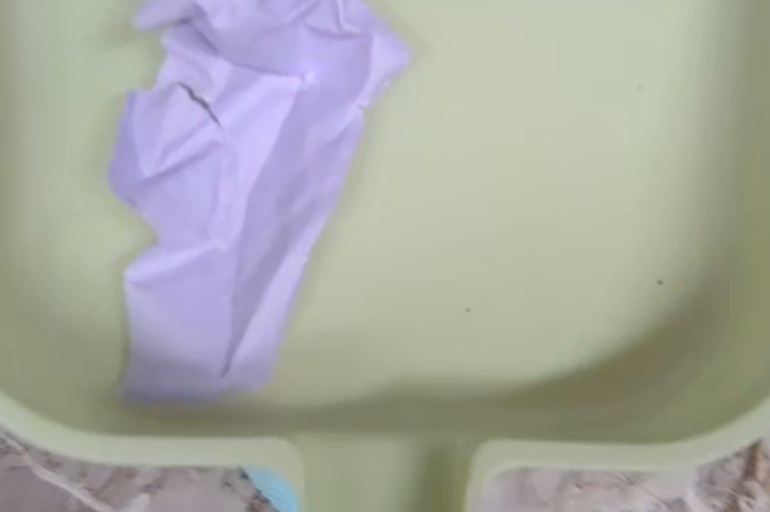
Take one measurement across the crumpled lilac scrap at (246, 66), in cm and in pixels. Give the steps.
Real size ≈ 4.0 cm
Edge pixels: (135, 18), (365, 118)
Apparent size = √((365 − 135)² + (118 − 18)²) = 251 px
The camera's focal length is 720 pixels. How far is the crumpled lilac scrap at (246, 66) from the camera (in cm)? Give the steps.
Depth = focal length × real size ÷ apparent size = 720 × 4.0 ÷ 251 = 11.5 cm
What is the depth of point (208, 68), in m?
0.11
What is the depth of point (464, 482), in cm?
8.2
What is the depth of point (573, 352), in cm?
11.1
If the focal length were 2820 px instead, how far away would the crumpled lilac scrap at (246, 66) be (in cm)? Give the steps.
Depth = focal length × real size ÷ apparent size = 2820 × 4.0 ÷ 251 = 44.9 cm
